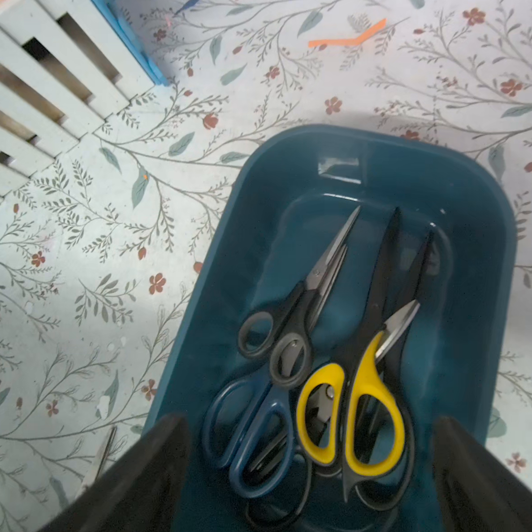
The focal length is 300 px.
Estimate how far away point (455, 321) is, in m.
0.205
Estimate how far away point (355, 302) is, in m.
0.231
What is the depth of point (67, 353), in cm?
25.9
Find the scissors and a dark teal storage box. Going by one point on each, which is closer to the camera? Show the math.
Scissors: pixel (270, 402), depth ≈ 20.7 cm
Dark teal storage box: pixel (320, 169), depth ≈ 23.1 cm
Compare the depths: 20.7 < 23.1
Answer: scissors
